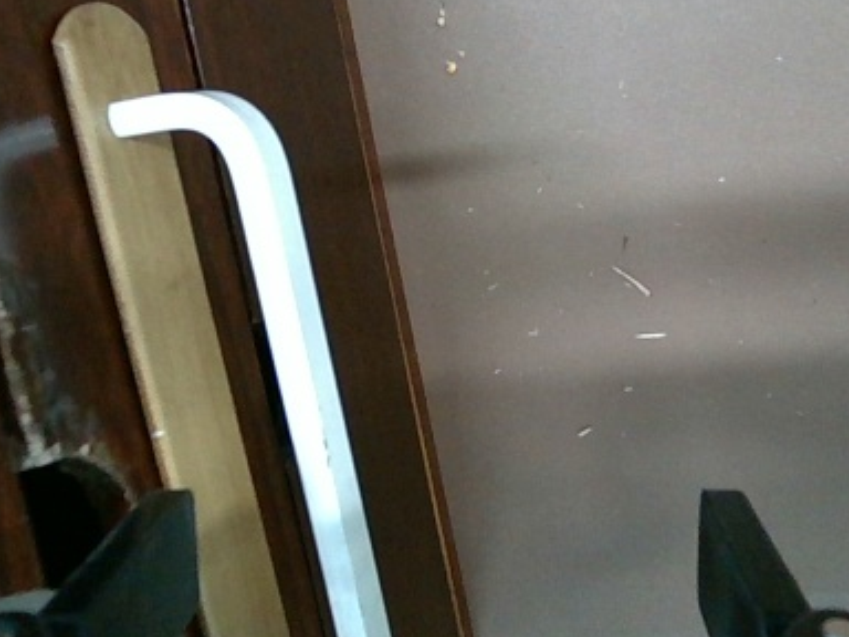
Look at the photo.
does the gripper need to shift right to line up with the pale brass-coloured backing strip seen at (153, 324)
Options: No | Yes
No
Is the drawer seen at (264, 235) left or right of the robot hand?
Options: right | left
left
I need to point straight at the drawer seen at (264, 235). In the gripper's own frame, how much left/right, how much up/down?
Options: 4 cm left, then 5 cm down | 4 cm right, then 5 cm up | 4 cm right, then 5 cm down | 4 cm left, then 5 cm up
4 cm left, then 5 cm up
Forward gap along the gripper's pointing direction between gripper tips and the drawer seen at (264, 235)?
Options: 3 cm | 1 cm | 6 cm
1 cm
